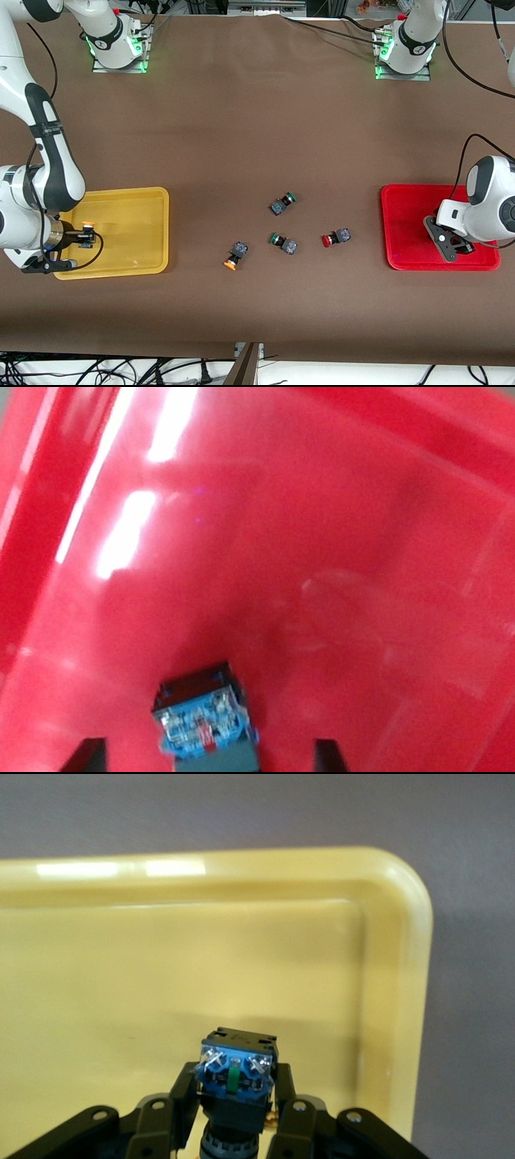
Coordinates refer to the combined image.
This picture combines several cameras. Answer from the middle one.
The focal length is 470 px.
Could you work out how far sideways the hand must move to line up with the red tray seen at <333, 528> in cm?
4.9 cm to the right
how far forward along the approach axis is the red-capped button seen at <206, 736> relative to the finger tips
In cm, please.
roughly 1.5 cm
From the fingertips, how far forward (along the gripper axis) is the red tray seen at <333, 528> in cm?
roughly 3.8 cm
